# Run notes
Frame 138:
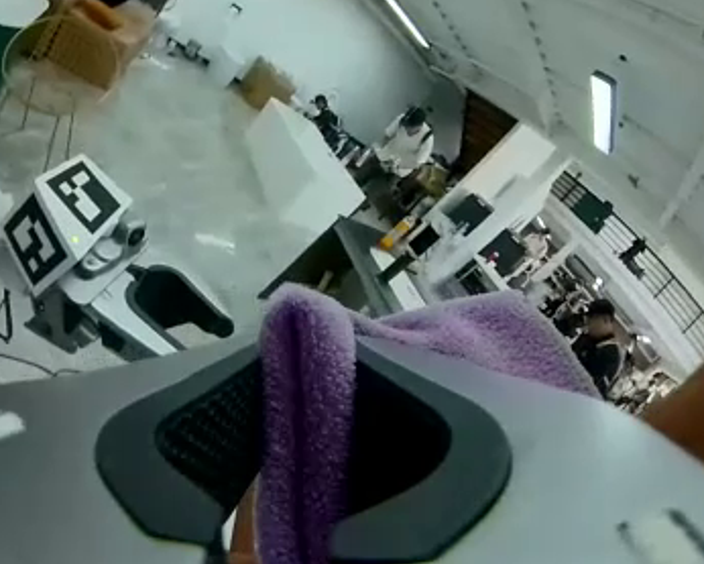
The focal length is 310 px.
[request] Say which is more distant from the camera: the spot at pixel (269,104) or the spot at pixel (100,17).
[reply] the spot at pixel (269,104)
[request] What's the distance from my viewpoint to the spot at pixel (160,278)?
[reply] 0.8 ft
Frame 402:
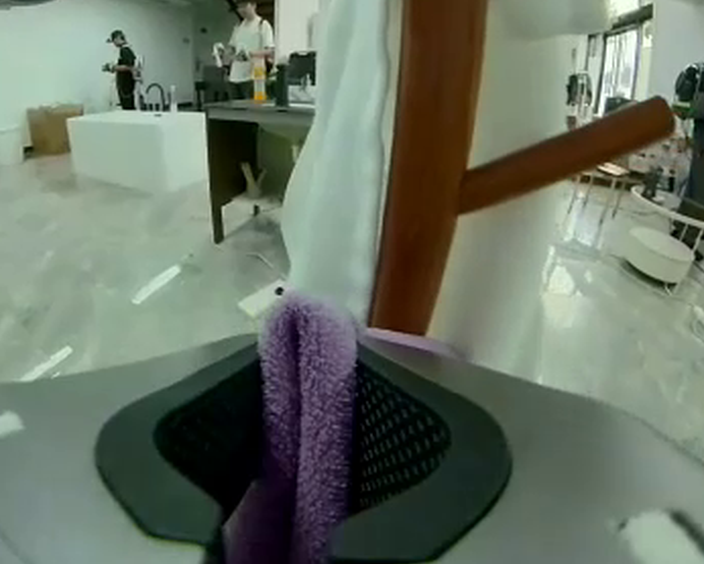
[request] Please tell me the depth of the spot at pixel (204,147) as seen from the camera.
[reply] 7.1 ft
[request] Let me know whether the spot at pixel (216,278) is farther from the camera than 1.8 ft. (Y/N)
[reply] Y
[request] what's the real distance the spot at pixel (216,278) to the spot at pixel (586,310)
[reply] 5.8 ft
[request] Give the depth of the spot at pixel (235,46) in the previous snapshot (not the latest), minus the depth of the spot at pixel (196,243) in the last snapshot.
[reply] 6.1 ft
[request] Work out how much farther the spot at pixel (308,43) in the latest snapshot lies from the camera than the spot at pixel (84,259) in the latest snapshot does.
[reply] 7.3 ft
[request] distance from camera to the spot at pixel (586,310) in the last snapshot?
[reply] 4.6 ft
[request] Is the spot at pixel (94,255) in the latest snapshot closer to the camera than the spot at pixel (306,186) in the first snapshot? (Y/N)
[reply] Y
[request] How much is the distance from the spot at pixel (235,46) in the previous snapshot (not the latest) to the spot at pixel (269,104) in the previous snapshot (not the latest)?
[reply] 6.2 ft
